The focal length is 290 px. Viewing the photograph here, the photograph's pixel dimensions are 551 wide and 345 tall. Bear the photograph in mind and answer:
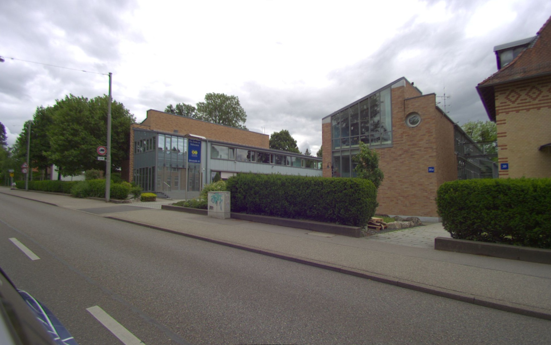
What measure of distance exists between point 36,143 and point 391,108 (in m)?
44.8

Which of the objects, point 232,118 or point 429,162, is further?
point 232,118

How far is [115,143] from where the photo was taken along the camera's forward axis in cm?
3260

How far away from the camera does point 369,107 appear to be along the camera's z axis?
19.1 meters

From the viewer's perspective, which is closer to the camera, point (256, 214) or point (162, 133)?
point (256, 214)

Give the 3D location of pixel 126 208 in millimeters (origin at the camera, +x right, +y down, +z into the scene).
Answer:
(-7799, 1948, 15406)

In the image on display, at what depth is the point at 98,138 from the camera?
1258 inches

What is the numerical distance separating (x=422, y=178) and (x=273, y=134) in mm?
48976

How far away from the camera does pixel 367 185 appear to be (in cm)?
853

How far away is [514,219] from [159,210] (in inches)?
530

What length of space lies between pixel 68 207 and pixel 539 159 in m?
24.6

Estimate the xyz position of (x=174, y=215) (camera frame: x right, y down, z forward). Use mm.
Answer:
(-4182, 1845, 12410)

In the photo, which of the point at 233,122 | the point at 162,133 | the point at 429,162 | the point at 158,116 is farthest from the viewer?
the point at 233,122

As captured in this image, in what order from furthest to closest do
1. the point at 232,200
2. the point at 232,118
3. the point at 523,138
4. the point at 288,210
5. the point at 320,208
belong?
the point at 232,118 → the point at 523,138 → the point at 232,200 → the point at 288,210 → the point at 320,208

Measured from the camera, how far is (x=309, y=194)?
31.1 ft

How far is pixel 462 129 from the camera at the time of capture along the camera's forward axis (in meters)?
23.0

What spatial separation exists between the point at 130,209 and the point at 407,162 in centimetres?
1597

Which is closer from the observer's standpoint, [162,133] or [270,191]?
[270,191]

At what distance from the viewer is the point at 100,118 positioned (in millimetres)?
32447

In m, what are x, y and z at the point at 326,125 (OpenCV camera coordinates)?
(4.05, -3.28, 21.08)

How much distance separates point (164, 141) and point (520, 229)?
27.8 meters

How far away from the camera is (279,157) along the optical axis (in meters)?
43.8

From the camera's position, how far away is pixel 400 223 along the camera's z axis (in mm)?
11644
